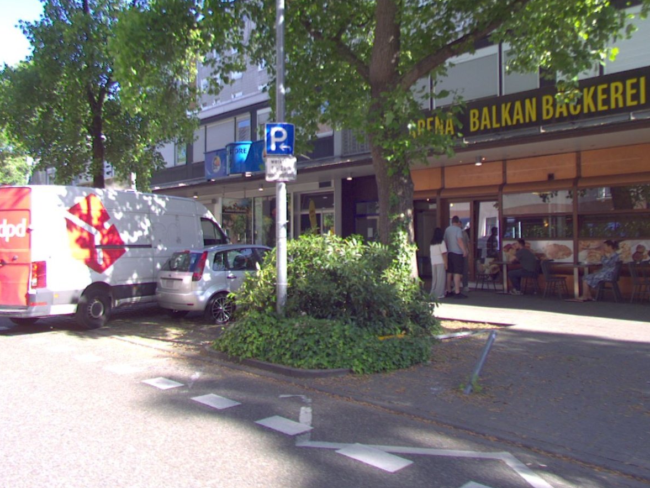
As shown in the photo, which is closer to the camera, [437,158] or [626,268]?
[437,158]

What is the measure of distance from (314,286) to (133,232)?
5.38m

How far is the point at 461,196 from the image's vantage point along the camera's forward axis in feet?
49.1

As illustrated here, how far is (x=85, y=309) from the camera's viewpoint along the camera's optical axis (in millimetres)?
9915

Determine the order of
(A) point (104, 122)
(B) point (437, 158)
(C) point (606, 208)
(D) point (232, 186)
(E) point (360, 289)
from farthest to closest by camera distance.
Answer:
(D) point (232, 186) > (A) point (104, 122) > (C) point (606, 208) > (B) point (437, 158) > (E) point (360, 289)

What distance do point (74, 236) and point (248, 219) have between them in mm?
15046

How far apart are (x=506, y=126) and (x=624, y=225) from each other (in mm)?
4859

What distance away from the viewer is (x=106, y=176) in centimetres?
1684

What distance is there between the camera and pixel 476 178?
14.9m

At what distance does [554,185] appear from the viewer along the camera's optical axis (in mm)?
13186

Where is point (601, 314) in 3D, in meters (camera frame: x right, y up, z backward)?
(5.14, -1.27, -10.20)

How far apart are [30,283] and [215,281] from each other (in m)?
3.00

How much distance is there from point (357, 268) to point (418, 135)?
2563mm

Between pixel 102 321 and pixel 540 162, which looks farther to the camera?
pixel 540 162

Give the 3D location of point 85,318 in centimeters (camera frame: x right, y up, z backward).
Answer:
(-421, -126, -984)

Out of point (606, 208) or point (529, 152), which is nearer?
point (529, 152)

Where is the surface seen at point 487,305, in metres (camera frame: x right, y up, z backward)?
(3.54, -1.29, -12.00)

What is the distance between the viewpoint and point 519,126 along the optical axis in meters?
11.9

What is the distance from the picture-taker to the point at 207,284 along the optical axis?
10128 millimetres

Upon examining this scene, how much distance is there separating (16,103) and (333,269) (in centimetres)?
1407

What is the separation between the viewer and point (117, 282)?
417 inches

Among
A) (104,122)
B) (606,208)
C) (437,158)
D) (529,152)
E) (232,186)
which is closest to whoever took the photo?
(437,158)

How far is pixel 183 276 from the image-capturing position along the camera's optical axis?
403 inches
